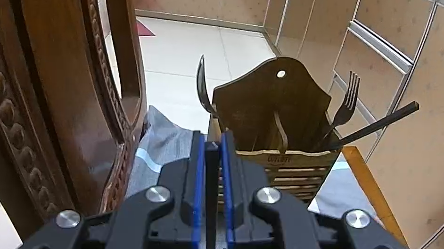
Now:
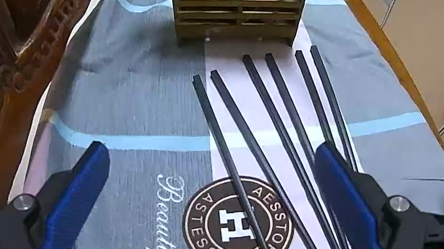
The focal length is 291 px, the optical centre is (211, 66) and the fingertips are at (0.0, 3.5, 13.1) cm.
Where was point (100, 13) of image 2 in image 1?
[131, 178]
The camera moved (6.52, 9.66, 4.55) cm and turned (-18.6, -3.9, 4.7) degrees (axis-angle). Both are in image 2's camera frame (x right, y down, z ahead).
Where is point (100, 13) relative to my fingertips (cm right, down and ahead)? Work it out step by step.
In image 1: (131, 178)
Lens distortion: too large to triangulate
Estimated depth: about 33.4 cm
Right of the camera: about -13.7 cm
Down from the camera: about -6.5 cm
From the fingertips = (right, down, depth) - fingertips = (-13.7, -6.5, 33.4) - (0.0, 3.5, 13.1) = (-13.7, -10.0, 20.3) cm
Between the fingers? no
